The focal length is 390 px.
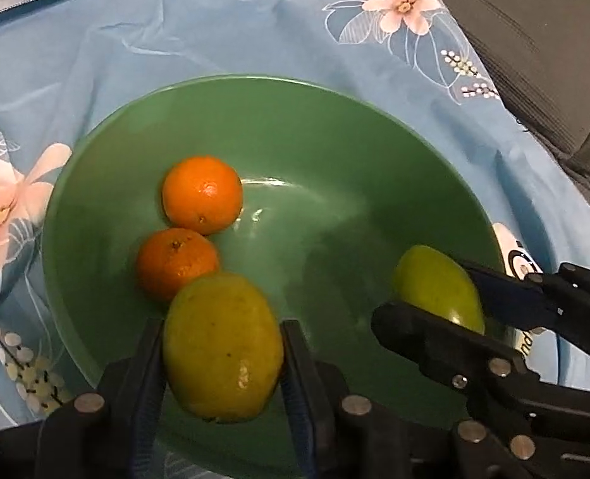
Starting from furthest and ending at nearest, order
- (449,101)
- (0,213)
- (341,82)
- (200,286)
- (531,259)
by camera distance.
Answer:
(449,101)
(341,82)
(531,259)
(0,213)
(200,286)

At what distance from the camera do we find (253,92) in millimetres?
215

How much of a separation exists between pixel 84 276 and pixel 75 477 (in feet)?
0.36

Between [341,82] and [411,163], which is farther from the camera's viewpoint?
[341,82]

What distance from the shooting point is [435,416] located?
143 millimetres

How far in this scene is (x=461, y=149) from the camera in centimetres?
38.7

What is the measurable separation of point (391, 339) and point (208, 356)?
0.06 meters

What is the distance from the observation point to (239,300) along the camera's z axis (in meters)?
0.10

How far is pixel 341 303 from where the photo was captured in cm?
22.4

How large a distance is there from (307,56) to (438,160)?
0.889 ft

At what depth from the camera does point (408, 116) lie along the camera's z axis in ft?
1.32

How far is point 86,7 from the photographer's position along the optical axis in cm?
34.4

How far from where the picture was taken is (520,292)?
0.430ft

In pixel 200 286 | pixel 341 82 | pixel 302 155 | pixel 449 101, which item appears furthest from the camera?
pixel 449 101

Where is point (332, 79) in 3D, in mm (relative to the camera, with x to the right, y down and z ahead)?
(45, -171, 392)

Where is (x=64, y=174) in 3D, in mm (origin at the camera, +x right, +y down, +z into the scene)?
(-93, -27, 136)

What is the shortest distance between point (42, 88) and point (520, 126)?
0.57 metres

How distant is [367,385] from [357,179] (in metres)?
0.13

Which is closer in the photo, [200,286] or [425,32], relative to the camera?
[200,286]

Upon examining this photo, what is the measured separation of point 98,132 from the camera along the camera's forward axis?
0.506ft

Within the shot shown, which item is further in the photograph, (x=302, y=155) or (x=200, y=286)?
(x=302, y=155)

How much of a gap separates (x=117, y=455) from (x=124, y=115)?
0.16 meters

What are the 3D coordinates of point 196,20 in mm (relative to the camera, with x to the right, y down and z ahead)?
(-107, -259, 393)
